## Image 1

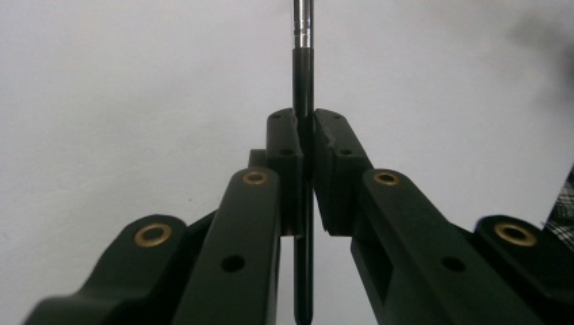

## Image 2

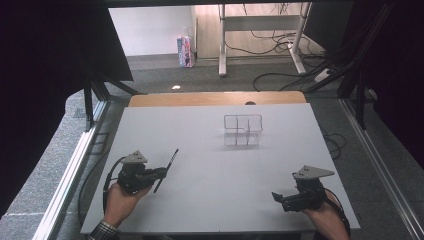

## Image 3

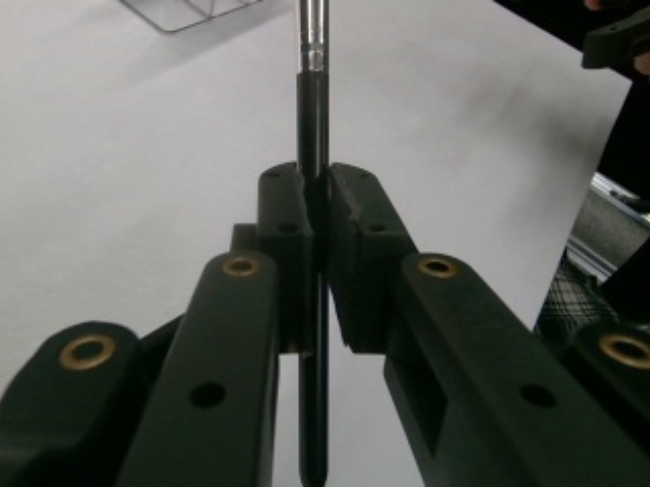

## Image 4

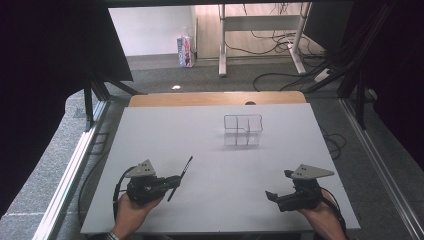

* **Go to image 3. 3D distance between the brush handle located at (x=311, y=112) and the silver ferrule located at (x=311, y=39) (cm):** 1.5
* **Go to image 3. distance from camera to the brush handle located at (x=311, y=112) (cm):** 9.8
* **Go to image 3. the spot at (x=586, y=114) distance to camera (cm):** 42.7
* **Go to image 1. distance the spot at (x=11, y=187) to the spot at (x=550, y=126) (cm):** 41.7
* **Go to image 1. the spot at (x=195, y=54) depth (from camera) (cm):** 21.8
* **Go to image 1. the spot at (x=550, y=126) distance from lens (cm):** 27.8
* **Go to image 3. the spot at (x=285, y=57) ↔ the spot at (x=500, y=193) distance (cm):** 18.4
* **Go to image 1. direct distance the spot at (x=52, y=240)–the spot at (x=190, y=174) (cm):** 7.4
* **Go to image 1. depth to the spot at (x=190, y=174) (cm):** 17.7
